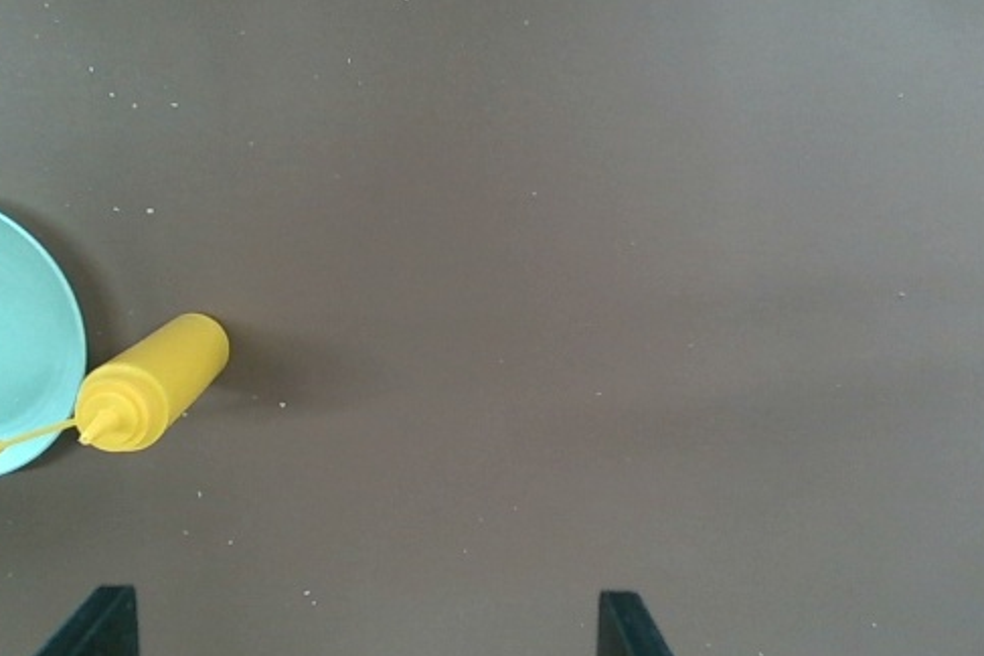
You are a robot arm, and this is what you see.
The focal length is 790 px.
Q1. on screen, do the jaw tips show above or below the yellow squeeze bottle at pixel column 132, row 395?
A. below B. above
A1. A. below

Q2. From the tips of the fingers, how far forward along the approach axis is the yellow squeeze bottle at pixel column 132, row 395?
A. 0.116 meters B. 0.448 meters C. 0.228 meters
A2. C. 0.228 meters

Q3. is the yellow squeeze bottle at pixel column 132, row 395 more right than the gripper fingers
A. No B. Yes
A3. A. No

